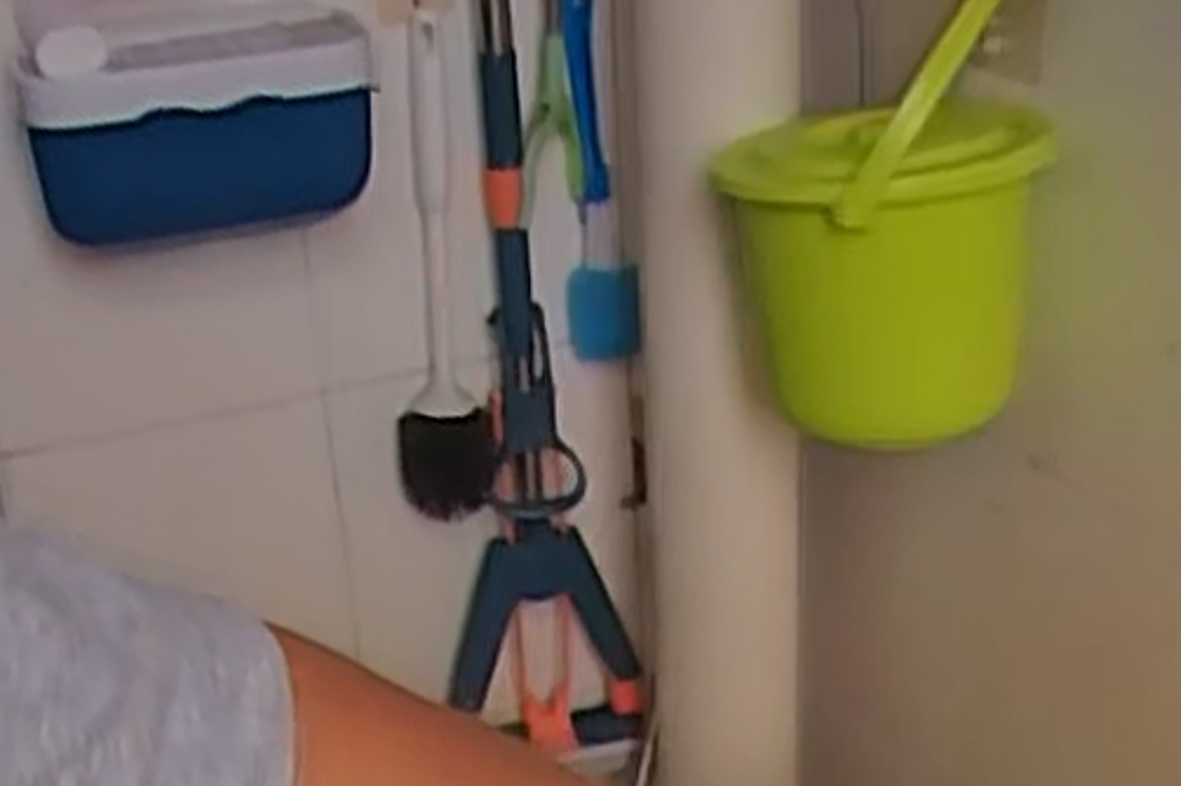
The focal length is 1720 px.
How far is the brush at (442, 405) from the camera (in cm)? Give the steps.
Opposite edges: (435, 17), (432, 518)
Actual size across the view ≈ 38.2 cm
Apparent size = √((435 − 432)² + (518 − 17)²) = 501 px
Depth = focal length × actual size / apparent size = 1720 × 38.2 / 501 = 131.1 cm
